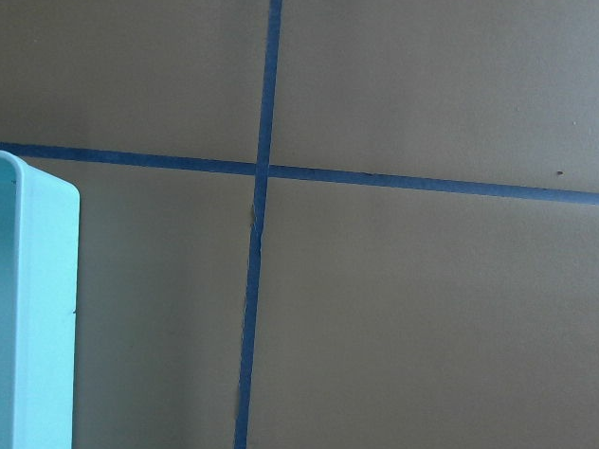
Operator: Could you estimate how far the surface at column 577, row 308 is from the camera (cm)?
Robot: Its depth is about 38.3 cm.
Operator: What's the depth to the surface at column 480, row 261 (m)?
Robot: I'd estimate 0.376 m.
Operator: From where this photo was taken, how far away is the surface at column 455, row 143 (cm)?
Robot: It's about 37.4 cm away.
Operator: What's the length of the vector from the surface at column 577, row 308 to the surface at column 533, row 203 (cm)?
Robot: About 10.1 cm apart.
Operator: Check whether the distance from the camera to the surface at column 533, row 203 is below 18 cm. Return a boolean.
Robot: False
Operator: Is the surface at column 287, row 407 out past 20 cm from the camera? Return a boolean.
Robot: True
